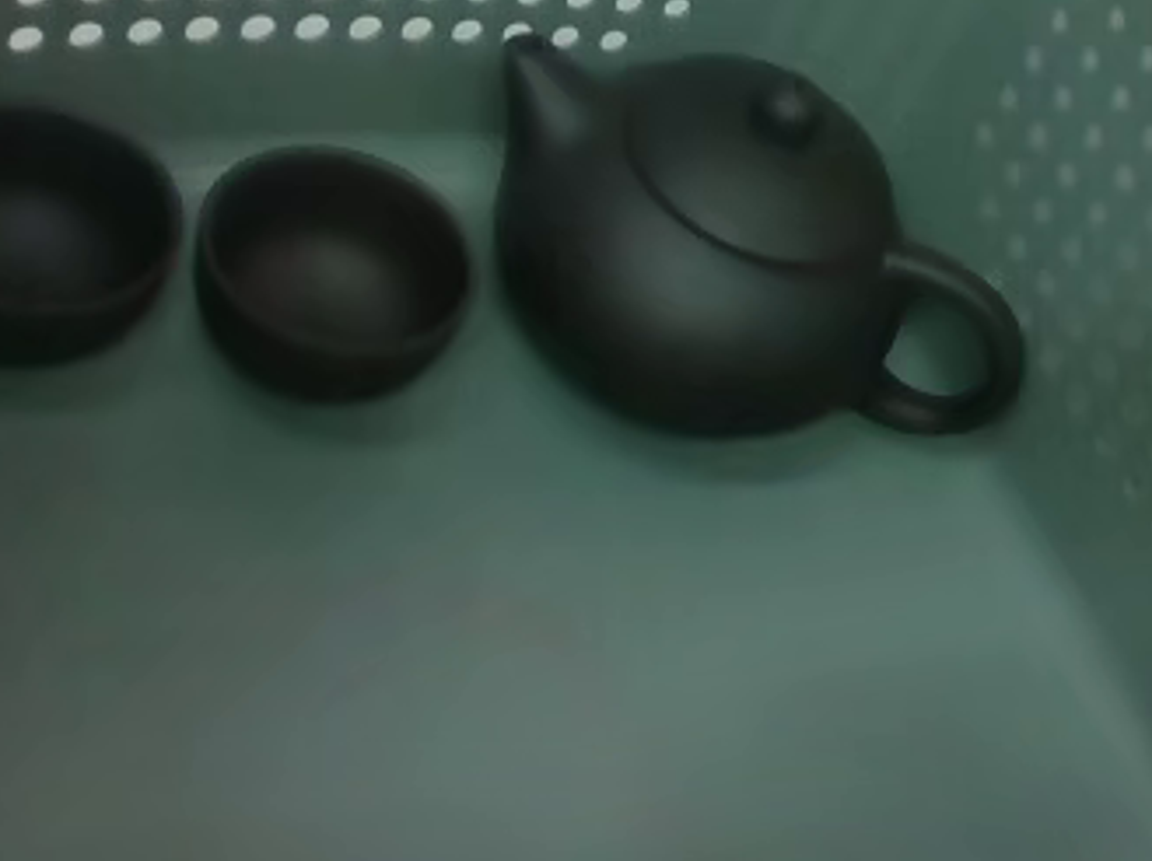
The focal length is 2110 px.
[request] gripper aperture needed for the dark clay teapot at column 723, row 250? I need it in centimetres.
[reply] I'd put it at 8.1 centimetres.
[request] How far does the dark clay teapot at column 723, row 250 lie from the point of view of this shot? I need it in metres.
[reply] The depth is 0.375 metres.
